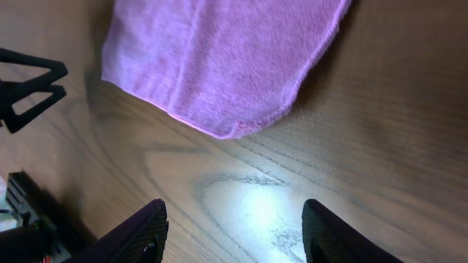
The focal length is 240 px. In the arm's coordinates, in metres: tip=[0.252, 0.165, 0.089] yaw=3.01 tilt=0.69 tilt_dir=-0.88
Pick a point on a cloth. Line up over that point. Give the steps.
Cloth: at (213, 58)
Where the gripper would land: (301, 178)
Gap right in the picture ≈ -0.082 m
Gap up in the picture ≈ 0.106 m
Picture right, in the arm's axes = (cos(yaw), sin(yaw)) = (cos(3.01), sin(3.01)) = (-0.991, 0.131)
Picture up, in the arm's axes = (-sin(yaw), cos(yaw)) = (-0.131, -0.991)
Move = gap right × picture right + gap up × picture up = -0.082 × (-0.991, 0.131) + 0.106 × (-0.131, -0.991) = (0.067, -0.116) m
Target = tip + move = (0.252, 0.165) + (0.067, -0.116) = (0.319, 0.049) m
Length of the move = √(0.067² + (-0.116)²) = 0.134 m
Lined up to begin with (within 0.02 m)? 0.134 ≥ 0.02, so no
